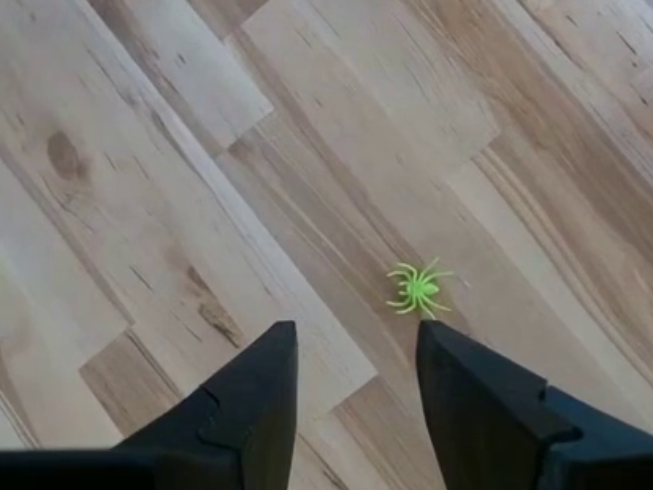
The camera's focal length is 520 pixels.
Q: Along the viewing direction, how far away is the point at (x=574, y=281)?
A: Around 26.0 centimeters
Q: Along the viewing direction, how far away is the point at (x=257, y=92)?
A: Around 28.2 centimeters
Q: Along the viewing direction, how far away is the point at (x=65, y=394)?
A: Around 28.1 centimeters
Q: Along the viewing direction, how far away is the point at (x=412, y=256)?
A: Around 26.8 centimeters
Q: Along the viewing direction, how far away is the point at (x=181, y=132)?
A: Around 28.4 centimeters
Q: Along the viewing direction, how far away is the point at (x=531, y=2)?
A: Around 27.1 centimeters
